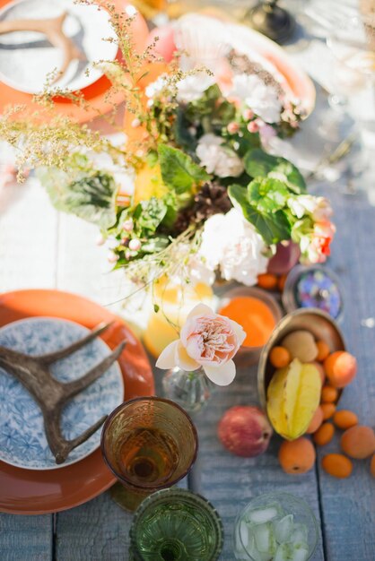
distance camera to the gold metal bowl at (293, 324): 1.201 meters.
viewer distance to the amber drinking glass at (147, 447): 1.144 meters.
depth of the pink flower at (205, 345): 1.005 meters.
